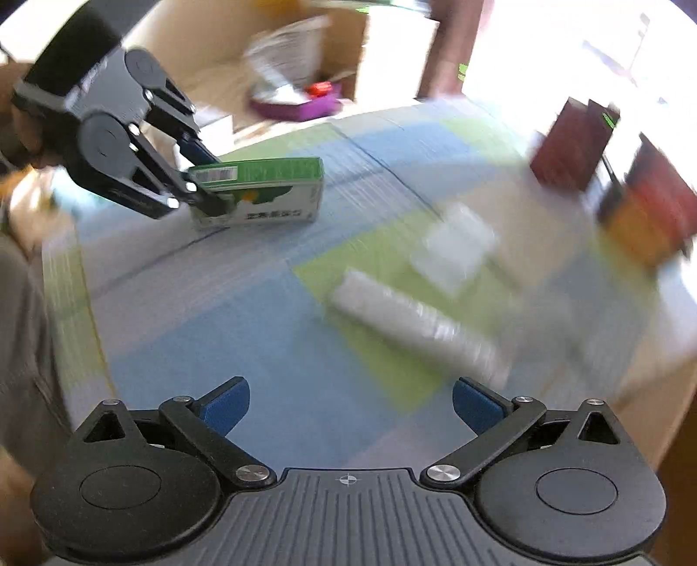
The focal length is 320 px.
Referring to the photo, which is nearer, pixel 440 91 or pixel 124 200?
pixel 124 200

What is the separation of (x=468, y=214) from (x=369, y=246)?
106 mm

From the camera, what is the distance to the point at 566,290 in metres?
0.31

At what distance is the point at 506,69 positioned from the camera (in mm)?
1258

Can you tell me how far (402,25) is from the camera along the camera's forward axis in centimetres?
84.8

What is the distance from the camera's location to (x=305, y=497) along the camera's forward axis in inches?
2.04

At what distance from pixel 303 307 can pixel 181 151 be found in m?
0.16

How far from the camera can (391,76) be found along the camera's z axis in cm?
105.0

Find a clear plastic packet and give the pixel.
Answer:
[458,248]

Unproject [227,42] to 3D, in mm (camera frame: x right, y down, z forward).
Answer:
(-570, -1240, 1103)

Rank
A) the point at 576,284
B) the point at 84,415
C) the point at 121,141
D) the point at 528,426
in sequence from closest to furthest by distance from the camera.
1. the point at 528,426
2. the point at 121,141
3. the point at 84,415
4. the point at 576,284

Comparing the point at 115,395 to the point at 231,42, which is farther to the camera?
the point at 231,42

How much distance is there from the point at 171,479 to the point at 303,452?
154 mm

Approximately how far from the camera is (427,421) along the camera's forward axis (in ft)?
0.70

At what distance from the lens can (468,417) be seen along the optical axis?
0.11 m

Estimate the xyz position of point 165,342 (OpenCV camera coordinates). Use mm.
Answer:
(-134, 29, 213)

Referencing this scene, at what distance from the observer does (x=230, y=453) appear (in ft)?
0.21

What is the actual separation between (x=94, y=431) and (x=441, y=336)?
0.724ft
